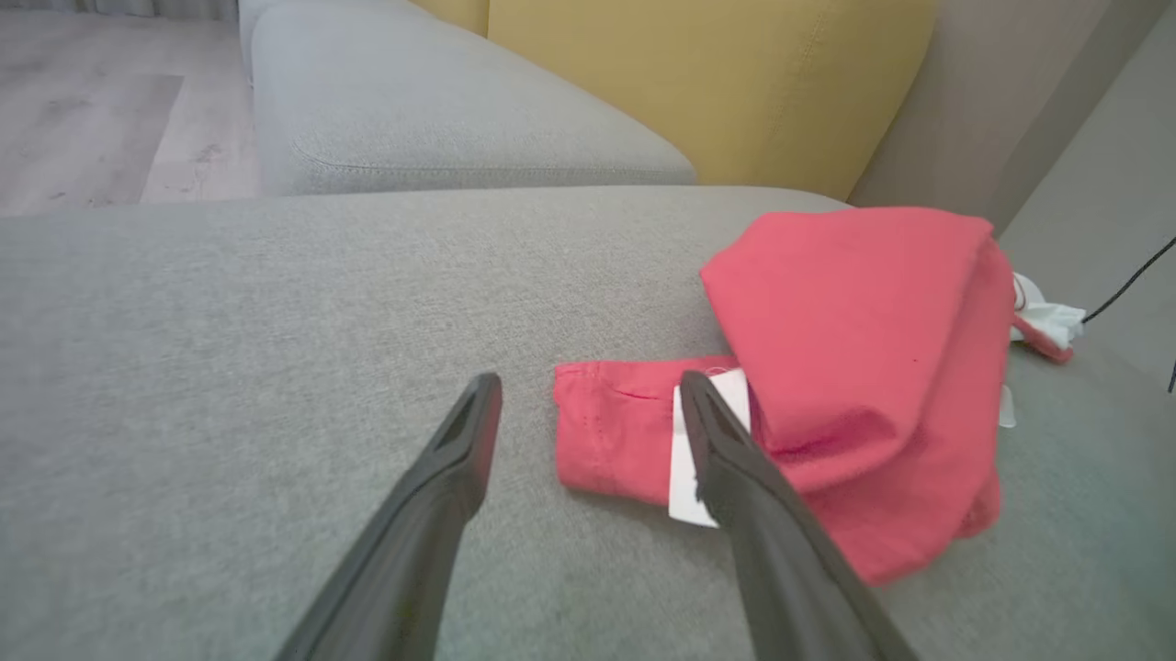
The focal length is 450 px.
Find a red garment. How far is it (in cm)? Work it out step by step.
Position in the image: (859, 295)
Opposite edges: (556, 371), (999, 403)
Apparent size = sqrt((999 - 556)^2 + (403 - 371)^2) = 444 px
Real size ≈ 16.4 cm
Depth = focal length * real size / apparent size = 450 * 16.4 / 444 = 16.6 cm
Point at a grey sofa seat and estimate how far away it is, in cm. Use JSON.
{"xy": [246, 341], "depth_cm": 16.2}
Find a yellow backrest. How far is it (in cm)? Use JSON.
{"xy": [765, 81], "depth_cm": 61.6}
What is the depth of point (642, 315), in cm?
22.3
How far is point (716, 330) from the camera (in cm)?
22.7
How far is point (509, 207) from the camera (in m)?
0.31
